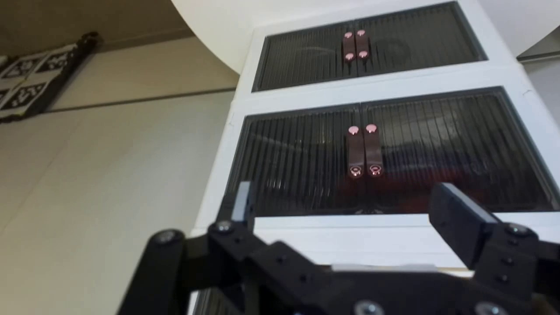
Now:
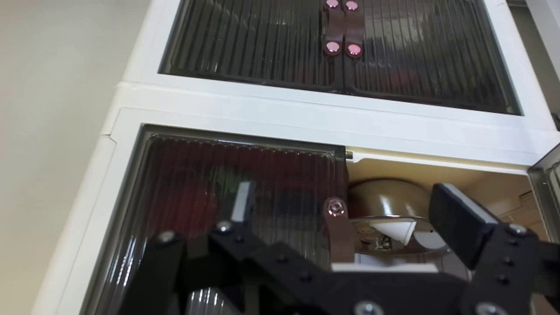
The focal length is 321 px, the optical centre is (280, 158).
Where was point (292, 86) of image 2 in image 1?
[322, 212]
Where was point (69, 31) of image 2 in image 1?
[176, 171]
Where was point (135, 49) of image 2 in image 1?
[205, 200]
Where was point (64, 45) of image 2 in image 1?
[173, 182]
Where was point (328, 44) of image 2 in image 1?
[351, 169]
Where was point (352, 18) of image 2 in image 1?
[370, 141]
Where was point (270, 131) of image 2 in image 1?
hidden
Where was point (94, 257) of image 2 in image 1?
out of view
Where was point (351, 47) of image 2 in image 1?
[372, 168]
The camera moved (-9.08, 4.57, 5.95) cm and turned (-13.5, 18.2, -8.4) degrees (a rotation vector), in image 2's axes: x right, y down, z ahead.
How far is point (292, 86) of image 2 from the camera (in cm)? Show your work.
Same point in image 1: (322, 212)
Lens distortion: small
Corrected for the turn = (322, 212) rotated by (13.5, -18.2, 8.4) degrees = (216, 134)
Disparity in x = 216 - 292 = -76 px
Pixels from centre = 216 - 280 = -64 px
Depth = (focal length * move right - pixels from centre * move ahead) / disparity = (321 * (-9.08) - (-64) * 5.95) / (-76) = (-2914.68 - (-380.8)) / (-76) = -2533.88 / (-76) = 33.3 cm
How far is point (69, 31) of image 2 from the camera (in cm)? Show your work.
Same point in image 1: (176, 171)
Lens distortion: small
Corrected for the turn = (176, 171) rotated by (13.5, -18.2, 8.4) degrees = (46, 62)
Disparity in y = 62 - 31 = 31 px
Pixels from centre = 62 - 158 = -96 px
Depth = (focal length * move down - pixels from centre * move ahead) / disparity = (321 * 4.57 - (-96) * 5.95) / 31 = (1466.97 - (-571.2)) / 31 = 2038.17 / 31 = 65.7 cm
